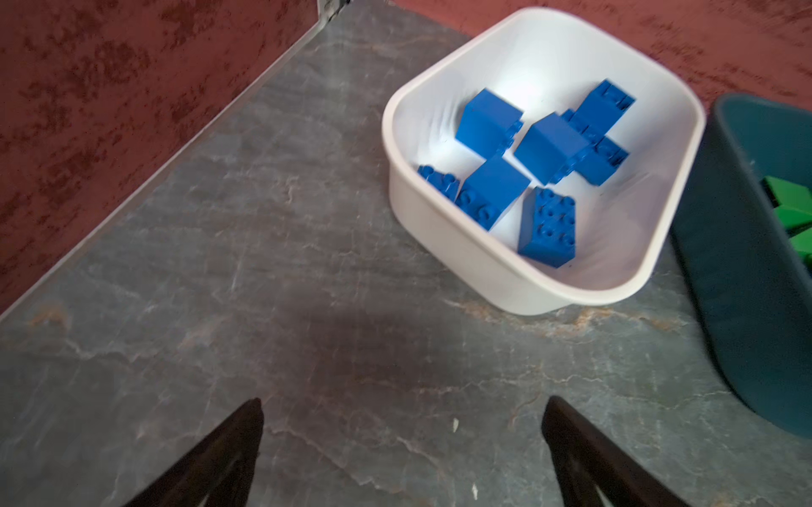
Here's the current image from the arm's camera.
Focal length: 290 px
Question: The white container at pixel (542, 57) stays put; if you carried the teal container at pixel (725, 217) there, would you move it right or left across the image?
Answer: left

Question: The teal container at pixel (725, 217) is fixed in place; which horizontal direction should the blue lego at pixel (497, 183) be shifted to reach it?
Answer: right

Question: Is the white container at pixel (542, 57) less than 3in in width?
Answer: no

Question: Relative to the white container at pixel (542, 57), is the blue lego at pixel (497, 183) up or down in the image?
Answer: down

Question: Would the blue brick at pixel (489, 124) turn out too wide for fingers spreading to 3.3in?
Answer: no

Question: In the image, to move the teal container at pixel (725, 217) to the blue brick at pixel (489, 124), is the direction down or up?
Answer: up

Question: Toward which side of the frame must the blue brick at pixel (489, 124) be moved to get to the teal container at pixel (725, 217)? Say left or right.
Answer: right

